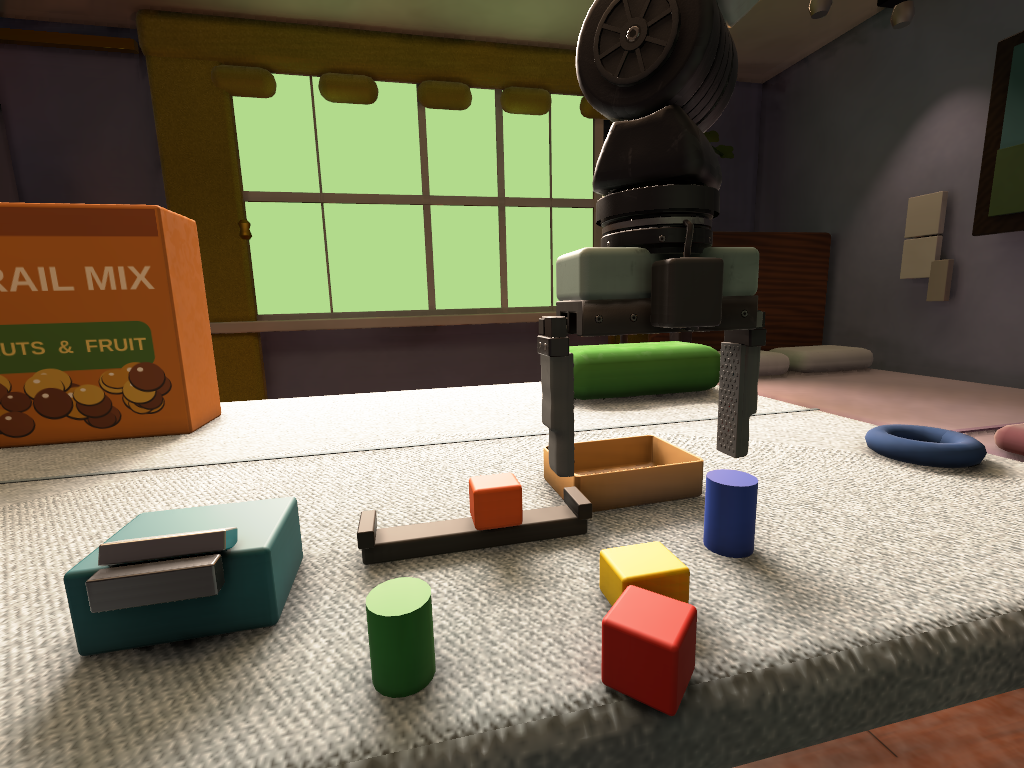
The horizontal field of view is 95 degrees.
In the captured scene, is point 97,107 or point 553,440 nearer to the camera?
point 553,440

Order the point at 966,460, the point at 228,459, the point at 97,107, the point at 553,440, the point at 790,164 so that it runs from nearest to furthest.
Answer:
the point at 553,440, the point at 966,460, the point at 228,459, the point at 97,107, the point at 790,164

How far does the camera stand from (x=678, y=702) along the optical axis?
0.294 m

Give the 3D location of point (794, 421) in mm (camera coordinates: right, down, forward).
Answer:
(579, 77, 970)

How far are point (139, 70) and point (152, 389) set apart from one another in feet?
10.131

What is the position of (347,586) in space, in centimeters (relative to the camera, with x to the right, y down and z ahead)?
(-15.3, 18.8, 43.9)

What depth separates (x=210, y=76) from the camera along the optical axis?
2.760 m

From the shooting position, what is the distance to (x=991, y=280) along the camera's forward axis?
2.392 meters

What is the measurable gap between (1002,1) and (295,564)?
147.40 inches

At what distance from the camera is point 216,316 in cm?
296.6

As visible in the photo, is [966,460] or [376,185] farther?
[376,185]

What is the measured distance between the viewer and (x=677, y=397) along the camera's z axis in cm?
123.3

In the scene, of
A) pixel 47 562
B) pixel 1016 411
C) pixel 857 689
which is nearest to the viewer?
pixel 857 689

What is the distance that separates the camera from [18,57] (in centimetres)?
272.2

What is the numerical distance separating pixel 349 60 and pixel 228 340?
188.2cm

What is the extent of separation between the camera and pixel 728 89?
0.884ft

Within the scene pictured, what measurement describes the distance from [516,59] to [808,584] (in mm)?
3532

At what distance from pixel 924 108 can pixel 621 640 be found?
3654 millimetres

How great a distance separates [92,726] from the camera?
0.298m

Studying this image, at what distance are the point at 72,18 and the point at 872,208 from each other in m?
4.882

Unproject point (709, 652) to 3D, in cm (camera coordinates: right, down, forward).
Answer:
(14.4, 19.6, 34.6)

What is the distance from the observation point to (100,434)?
95.3 centimetres
